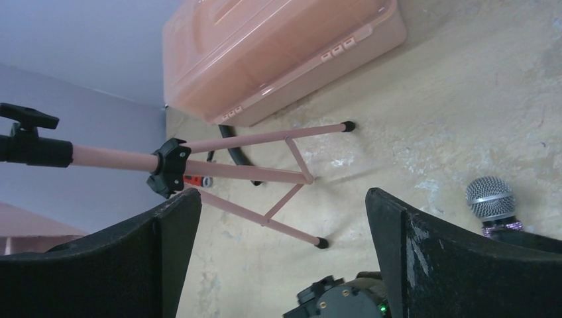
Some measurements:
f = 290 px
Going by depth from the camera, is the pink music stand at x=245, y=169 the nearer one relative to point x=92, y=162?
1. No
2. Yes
1
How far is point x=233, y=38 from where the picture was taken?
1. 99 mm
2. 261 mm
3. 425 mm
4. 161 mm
3
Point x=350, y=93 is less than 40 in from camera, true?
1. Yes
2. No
1
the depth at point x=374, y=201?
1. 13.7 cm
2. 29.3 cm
1
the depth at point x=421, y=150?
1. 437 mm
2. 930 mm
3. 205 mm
1
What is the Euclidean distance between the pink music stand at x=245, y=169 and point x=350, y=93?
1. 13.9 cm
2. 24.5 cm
2
